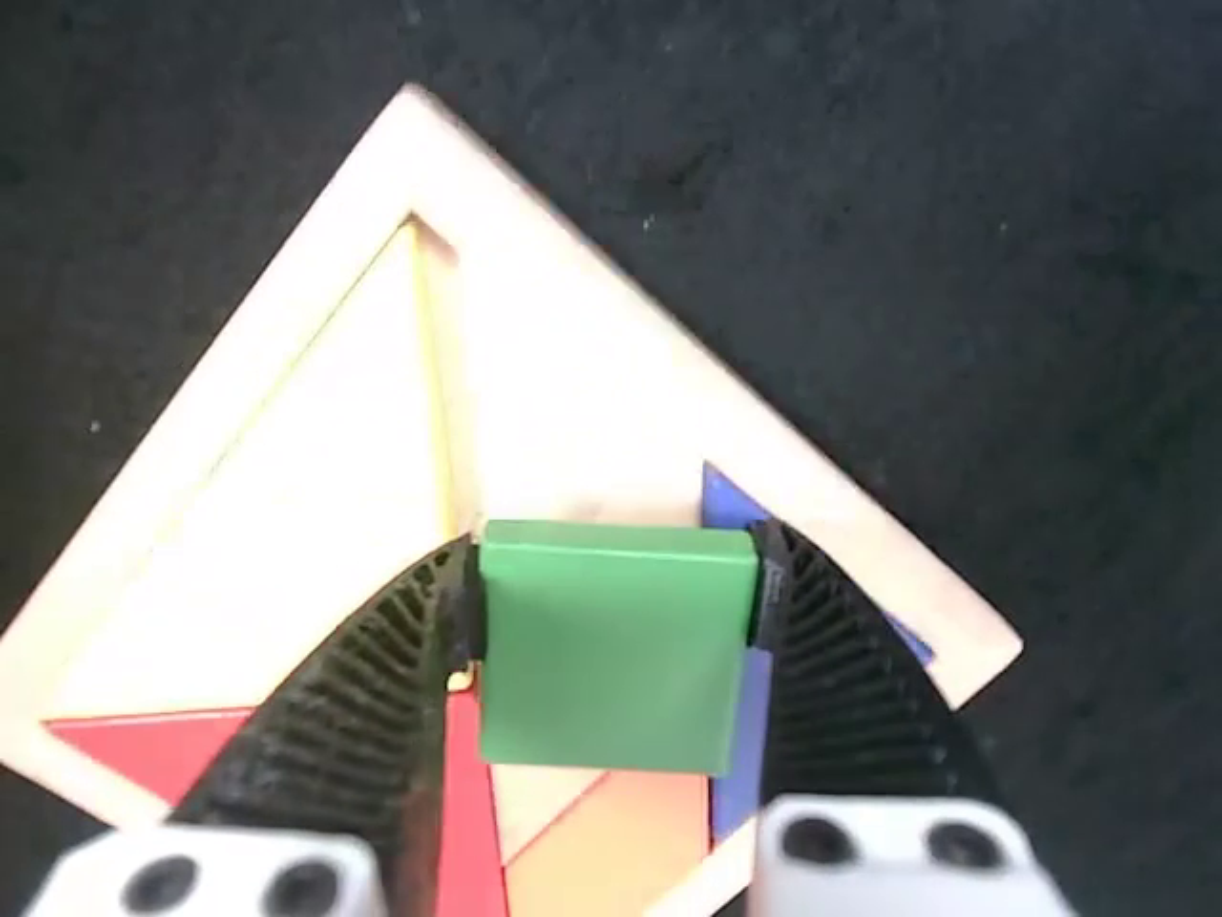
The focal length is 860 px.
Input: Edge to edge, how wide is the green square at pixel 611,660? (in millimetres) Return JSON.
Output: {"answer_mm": 37}
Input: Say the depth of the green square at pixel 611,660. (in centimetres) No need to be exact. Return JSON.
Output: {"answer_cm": 13}
